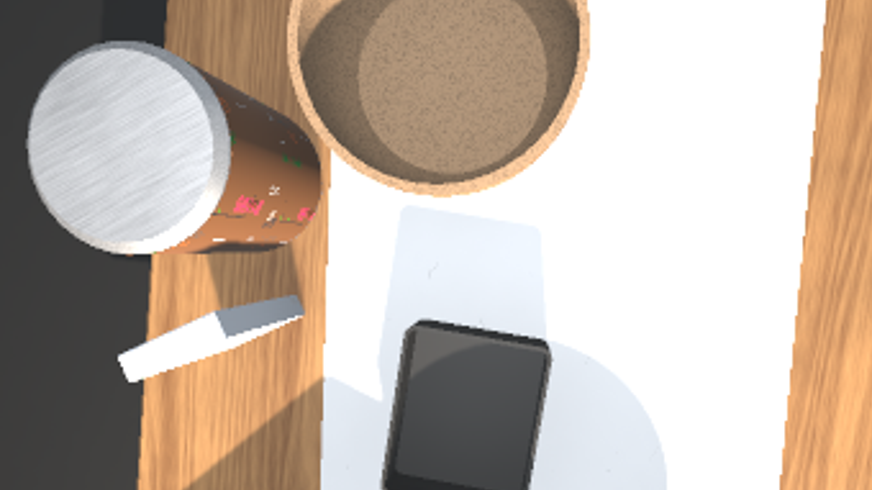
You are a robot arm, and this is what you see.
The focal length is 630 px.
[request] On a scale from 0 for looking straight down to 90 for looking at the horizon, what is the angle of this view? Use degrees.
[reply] 8
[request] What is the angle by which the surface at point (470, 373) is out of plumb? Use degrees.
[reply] 90
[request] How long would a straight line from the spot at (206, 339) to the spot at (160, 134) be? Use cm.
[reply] 7.7
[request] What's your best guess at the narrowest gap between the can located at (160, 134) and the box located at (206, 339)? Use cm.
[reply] 2.5
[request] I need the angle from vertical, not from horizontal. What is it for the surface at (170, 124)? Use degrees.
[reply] 90
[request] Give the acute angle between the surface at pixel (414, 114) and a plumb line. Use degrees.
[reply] 90
